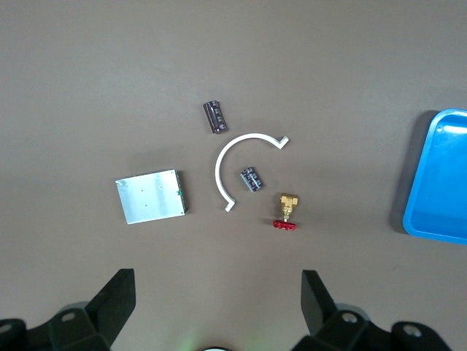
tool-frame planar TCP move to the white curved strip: right: 46 mm / up: 113 mm
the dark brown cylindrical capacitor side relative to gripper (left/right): left
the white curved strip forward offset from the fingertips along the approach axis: 427 mm
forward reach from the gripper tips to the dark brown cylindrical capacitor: 418 mm
